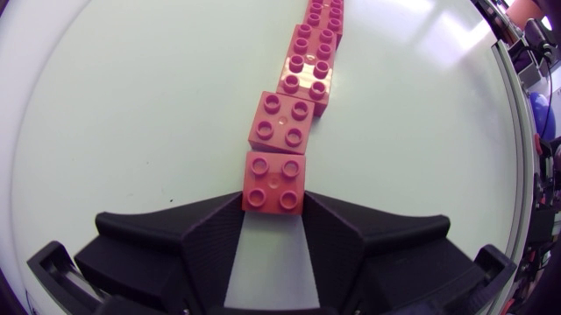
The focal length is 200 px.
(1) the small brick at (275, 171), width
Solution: About 2.9 centimetres.
